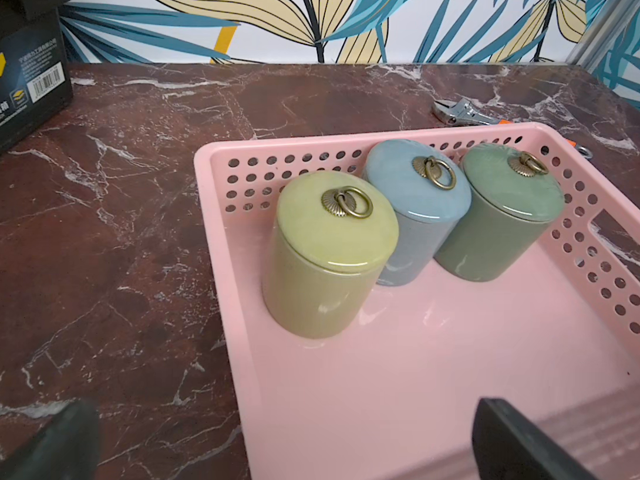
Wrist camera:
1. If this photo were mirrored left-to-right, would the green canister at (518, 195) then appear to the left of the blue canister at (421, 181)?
yes
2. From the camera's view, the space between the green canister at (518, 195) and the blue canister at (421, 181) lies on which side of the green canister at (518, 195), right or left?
left
